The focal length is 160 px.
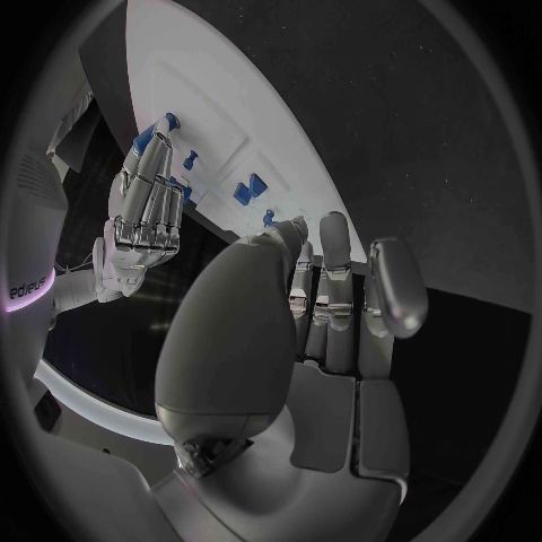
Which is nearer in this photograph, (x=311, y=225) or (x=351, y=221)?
(x=351, y=221)

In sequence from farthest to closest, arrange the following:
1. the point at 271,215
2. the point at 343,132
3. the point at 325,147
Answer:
the point at 271,215 → the point at 325,147 → the point at 343,132

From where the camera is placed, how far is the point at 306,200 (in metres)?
0.185

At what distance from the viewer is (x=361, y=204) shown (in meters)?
0.151

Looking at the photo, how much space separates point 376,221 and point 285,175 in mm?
118

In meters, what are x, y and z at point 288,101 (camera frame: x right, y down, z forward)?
(0.011, -0.108, 0.093)

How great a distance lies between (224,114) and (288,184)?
96 millimetres

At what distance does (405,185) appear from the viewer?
0.099 metres

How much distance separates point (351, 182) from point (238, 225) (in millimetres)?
304

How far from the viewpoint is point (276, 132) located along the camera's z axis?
11.8 centimetres

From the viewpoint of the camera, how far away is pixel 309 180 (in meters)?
0.153

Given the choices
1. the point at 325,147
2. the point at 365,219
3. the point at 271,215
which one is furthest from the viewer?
the point at 271,215

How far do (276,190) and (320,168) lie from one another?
0.213 ft

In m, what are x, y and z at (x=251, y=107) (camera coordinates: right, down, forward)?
(-0.019, -0.112, 0.103)

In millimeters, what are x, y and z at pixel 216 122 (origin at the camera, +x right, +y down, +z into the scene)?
(-57, -118, 119)

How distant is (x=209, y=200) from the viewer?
31.2 centimetres

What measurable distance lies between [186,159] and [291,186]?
0.473 ft

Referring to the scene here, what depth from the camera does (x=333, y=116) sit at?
0.090 metres

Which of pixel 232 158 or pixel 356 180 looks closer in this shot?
pixel 356 180

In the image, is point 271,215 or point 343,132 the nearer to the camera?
point 343,132

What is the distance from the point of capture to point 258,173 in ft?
0.552

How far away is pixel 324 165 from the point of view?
0.443 feet
